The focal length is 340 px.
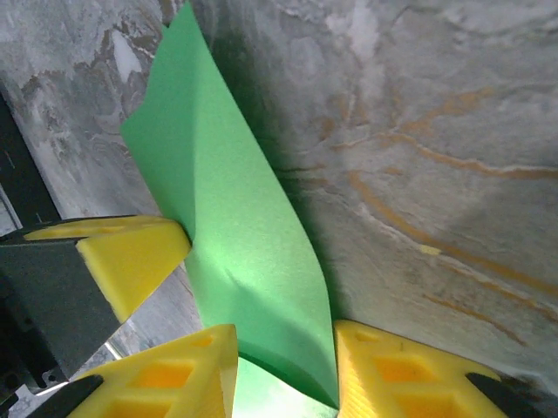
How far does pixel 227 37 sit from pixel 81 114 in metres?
0.155

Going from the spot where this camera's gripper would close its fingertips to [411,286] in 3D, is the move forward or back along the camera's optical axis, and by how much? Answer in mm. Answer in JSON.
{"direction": "back", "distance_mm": 22}

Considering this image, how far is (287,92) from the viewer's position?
0.076 meters

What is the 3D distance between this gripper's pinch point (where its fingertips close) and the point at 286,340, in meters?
0.015

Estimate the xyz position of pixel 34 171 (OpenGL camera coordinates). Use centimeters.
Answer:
(-30.2, 4.7, -41.4)

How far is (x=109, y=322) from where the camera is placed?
0.417 ft

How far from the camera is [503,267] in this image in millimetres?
56

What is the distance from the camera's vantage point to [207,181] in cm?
10.7

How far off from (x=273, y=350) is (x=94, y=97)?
0.149 m

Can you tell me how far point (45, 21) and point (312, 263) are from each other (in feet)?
0.651

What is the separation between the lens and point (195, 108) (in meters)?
0.095

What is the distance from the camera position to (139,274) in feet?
0.432

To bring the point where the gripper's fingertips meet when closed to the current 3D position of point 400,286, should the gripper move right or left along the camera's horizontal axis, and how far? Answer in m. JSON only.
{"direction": "right", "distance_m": 0.025}

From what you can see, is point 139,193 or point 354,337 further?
point 139,193

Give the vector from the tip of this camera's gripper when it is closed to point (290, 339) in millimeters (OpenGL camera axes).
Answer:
(2, -5, -12)

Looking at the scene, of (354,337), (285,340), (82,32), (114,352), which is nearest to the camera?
(354,337)

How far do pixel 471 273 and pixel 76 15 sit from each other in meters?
0.179

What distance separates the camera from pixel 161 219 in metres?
0.152

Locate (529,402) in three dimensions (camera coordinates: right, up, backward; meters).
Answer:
(0.046, -0.036, -0.062)

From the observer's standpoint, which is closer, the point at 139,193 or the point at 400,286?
the point at 400,286

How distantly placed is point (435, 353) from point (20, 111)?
43.3 centimetres

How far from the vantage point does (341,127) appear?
6.9 cm

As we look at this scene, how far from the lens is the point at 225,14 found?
0.081 metres

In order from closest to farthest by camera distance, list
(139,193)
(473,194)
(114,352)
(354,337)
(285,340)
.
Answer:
(473,194)
(354,337)
(285,340)
(139,193)
(114,352)

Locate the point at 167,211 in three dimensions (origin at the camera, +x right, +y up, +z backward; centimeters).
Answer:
(-5.0, -0.1, -15.0)

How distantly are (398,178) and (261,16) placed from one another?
45 mm

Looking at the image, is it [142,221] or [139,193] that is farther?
[139,193]
